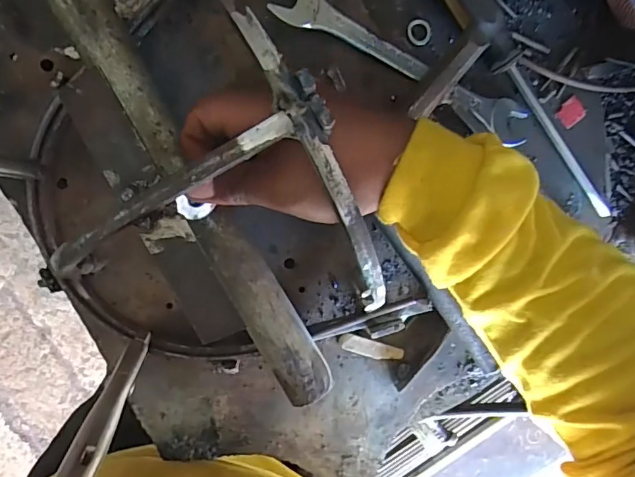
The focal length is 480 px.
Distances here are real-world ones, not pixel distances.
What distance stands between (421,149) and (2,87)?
0.913ft

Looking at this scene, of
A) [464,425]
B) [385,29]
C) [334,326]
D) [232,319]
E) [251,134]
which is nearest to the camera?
[251,134]

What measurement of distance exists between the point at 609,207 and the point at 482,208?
23.7 cm

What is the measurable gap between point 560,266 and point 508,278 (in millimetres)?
24

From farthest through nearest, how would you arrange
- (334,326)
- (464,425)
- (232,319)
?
(464,425) > (334,326) > (232,319)

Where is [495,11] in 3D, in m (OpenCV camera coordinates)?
(0.124, -0.159, 0.338)

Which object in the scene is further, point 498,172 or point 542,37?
point 542,37

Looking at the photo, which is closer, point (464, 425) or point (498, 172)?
point (498, 172)

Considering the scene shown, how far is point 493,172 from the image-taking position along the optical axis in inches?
8.99

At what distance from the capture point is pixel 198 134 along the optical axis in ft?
0.83

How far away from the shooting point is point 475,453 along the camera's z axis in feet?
2.27

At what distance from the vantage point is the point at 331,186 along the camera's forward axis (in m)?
0.22

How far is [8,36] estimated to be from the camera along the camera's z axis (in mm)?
316

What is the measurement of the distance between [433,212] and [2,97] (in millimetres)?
289

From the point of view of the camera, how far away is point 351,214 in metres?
0.23

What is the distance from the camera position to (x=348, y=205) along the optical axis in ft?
0.75

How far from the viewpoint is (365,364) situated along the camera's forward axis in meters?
0.35

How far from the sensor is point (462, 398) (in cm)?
38.3

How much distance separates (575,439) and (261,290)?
0.19 m

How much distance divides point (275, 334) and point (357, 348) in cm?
7.6

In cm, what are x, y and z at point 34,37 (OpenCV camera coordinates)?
(-18.5, -13.1, 31.6)

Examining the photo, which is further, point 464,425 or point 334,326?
point 464,425

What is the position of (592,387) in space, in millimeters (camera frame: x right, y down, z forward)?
(132, 71, 231)
